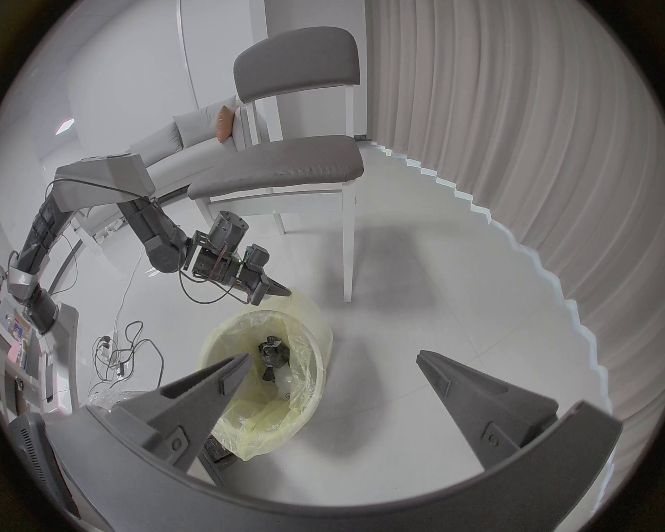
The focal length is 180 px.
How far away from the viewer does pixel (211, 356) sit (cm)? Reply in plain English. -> The depth at pixel (211, 356) is 27.6 cm.
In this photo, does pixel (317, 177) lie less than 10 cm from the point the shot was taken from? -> No
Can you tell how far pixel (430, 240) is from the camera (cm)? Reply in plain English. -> Measured from the camera, pixel (430, 240) is 78.6 cm away.
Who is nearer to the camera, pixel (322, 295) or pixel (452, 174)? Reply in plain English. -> Pixel (322, 295) and pixel (452, 174) differ in depth, and the closer of them is pixel (322, 295).
